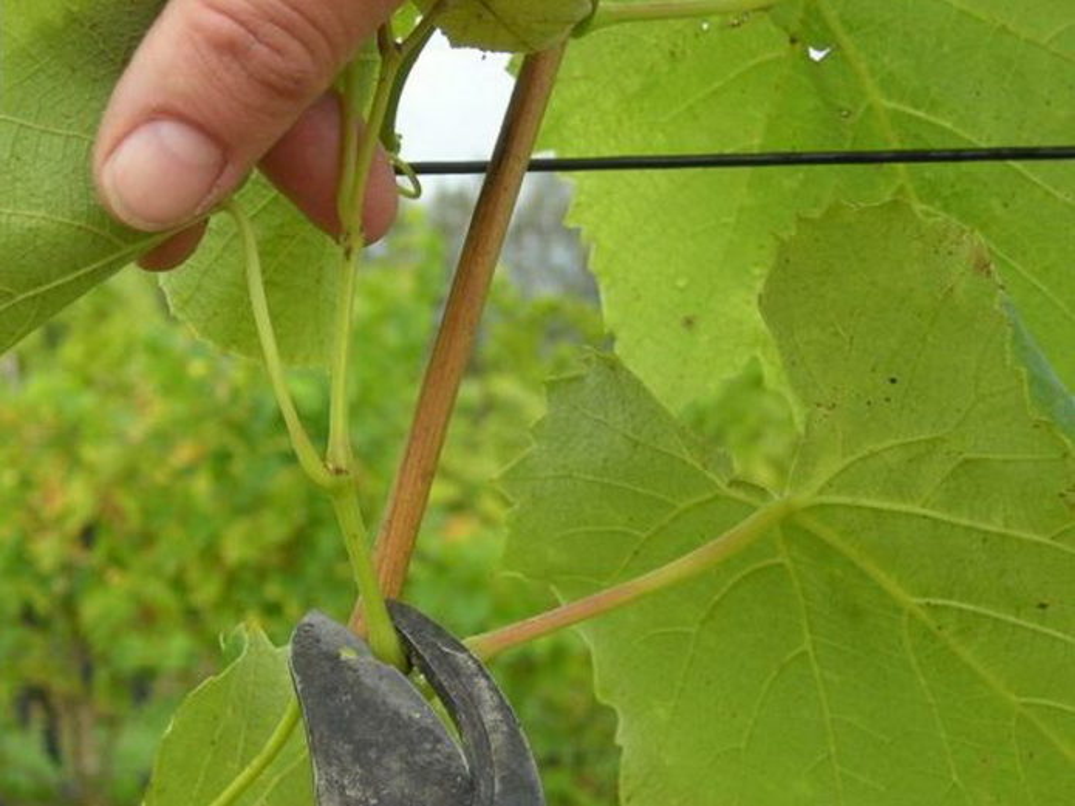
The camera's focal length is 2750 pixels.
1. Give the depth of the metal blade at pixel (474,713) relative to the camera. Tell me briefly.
0.373 metres from the camera.
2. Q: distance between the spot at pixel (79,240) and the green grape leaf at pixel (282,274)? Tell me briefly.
Somewhere around 0.076 metres.
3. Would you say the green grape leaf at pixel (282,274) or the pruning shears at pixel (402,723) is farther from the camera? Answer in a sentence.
The green grape leaf is the farther one.
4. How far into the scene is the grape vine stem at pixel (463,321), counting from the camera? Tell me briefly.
Approximately 0.407 metres.
